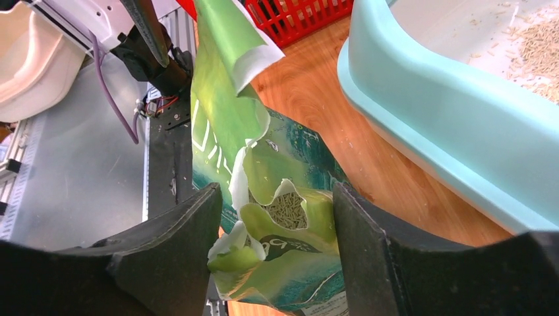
Prompt: Would the horizontal pixel coordinate of the centre be smaller than that of the litter box at (432, 80)?
Response: yes

Prompt: In a left-to-right mirrored copy of this picture, which half holds the part of the litter box at (432, 80): right or left?
Response: left

